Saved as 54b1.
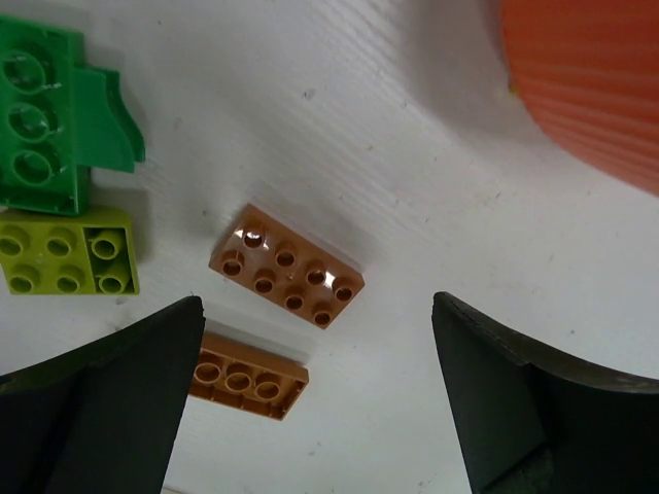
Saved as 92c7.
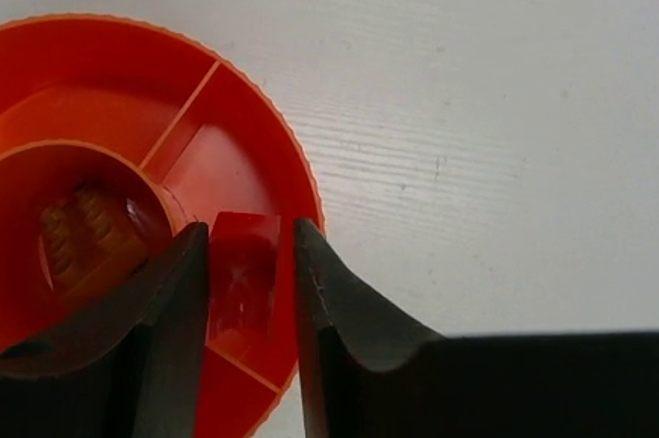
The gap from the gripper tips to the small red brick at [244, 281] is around 1.2 centimetres.
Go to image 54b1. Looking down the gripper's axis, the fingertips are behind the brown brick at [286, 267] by 2.7 centimetres.
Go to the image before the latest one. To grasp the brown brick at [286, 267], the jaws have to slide left.
